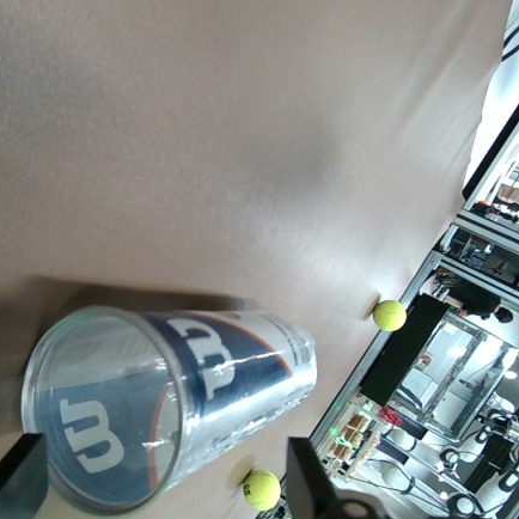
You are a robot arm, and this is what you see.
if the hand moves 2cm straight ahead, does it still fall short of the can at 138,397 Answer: yes
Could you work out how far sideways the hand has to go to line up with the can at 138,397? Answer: left by 1.5cm
